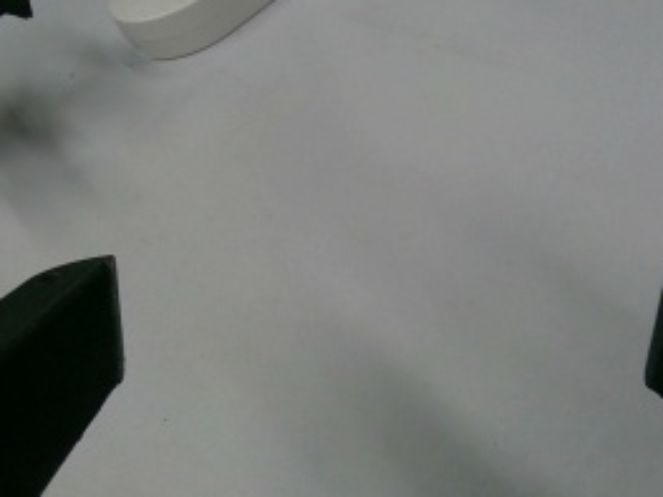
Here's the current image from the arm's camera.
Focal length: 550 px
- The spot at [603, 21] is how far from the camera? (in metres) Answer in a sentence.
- In camera coordinates, the spot at [603, 21] has a depth of 0.241 metres.
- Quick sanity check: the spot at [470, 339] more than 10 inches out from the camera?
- no
